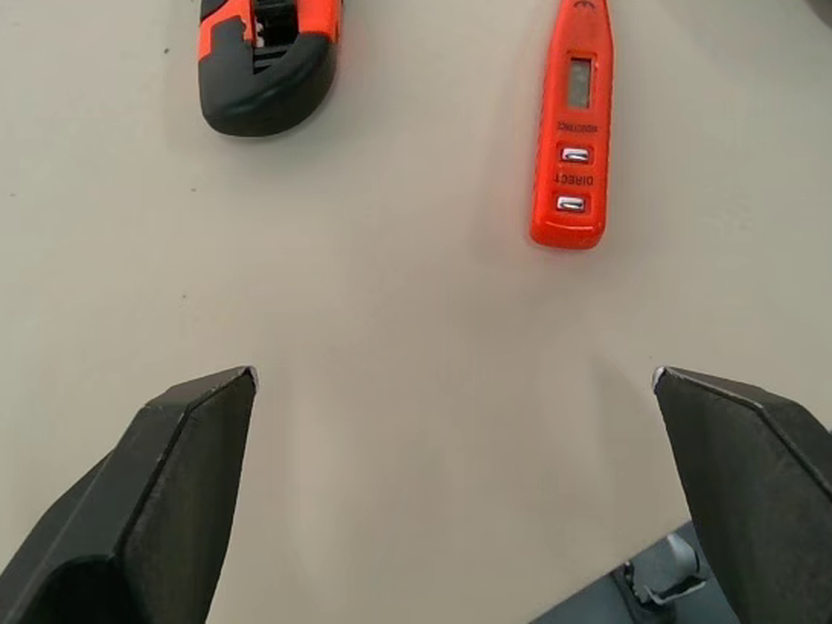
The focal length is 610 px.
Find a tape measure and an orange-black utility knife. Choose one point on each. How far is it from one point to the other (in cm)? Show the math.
Tape measure: pixel (578, 105), depth ≈ 14.9 cm
Orange-black utility knife: pixel (268, 43), depth ≈ 15.5 cm
Gap across the image ≈ 8.0 cm
Depth gap = 15.5 − 14.9 = 0.6 cm
Straight-line distance = √(gap across the image² + depth gap²) = √(8.0² + 0.6²) = 8.0 cm
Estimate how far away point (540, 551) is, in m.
0.13
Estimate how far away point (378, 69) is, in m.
0.17
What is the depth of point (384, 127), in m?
0.16
